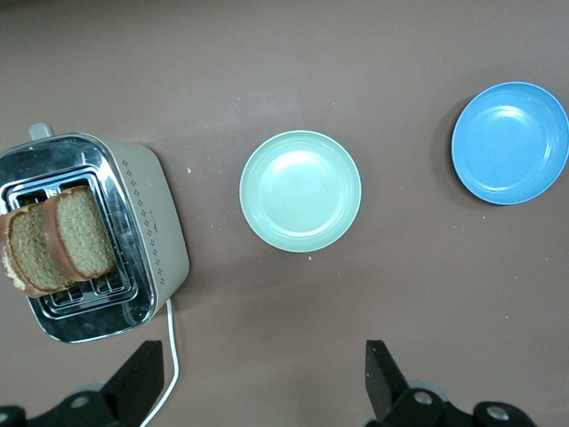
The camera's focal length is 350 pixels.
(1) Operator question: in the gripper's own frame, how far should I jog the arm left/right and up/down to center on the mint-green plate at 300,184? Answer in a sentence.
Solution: You'd move 3.2 cm to the right and 8.0 cm up.
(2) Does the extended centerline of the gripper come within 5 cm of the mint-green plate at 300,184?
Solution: No
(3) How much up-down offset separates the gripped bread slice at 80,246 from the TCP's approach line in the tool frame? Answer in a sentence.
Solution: The gripped bread slice at 80,246 is 1.0 cm up.
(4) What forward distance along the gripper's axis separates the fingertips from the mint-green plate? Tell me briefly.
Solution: Estimated 42.3 cm.
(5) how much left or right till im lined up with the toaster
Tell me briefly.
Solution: 19.9 cm to the left, roughly.
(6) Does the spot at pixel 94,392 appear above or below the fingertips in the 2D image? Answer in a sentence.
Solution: In the 2D image, the spot at pixel 94,392 is below the fingertips.
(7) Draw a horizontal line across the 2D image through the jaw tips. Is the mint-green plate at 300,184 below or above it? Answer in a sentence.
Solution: The mint-green plate at 300,184 appears above the jaw tips in the 2D image.
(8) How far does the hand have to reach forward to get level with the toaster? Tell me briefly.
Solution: Around 24.8 cm forward.
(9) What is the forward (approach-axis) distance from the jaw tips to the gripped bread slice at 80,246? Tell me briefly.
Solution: 22.0 cm or so.
